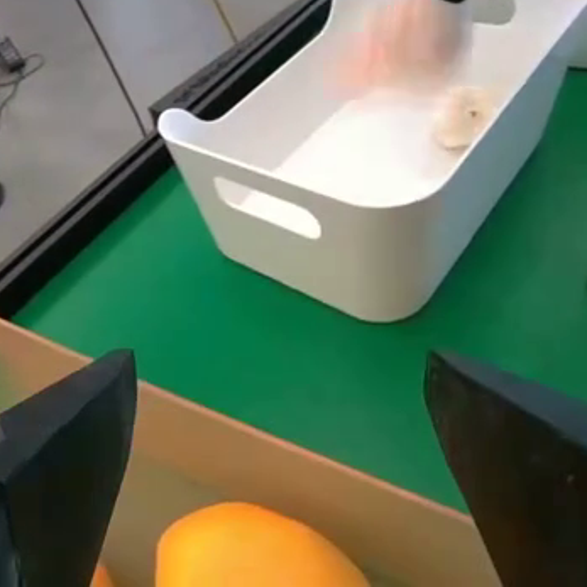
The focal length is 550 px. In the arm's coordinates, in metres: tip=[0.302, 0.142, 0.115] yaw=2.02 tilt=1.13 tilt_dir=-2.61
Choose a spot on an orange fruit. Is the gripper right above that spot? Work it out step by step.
Orange fruit: at (246, 550)
Spot straight below the gripper: (315, 526)
Error right in the image ≈ -0.021 m
Error up in the image ≈ -0.007 m
Image right, in the arm's axes = (cos(yaw), sin(yaw)) = (cos(2.02), sin(2.02)) = (-0.434, 0.901)
Image up, in the arm's axes = (-sin(yaw), cos(yaw)) = (-0.901, -0.434)
Move = error right × image right + error up × image up = -0.021 × (-0.434, 0.901) + (-0.007) × (-0.901, -0.434) = (0.015, -0.016) m
New position = tip + move = (0.302, 0.142) + (0.015, -0.016) = (0.317, 0.126) m
Distance to move = √(0.015² + (-0.016)²) = 0.022 m
Lined up (within 0.02 m)? 0.022 ≥ 0.02, so no
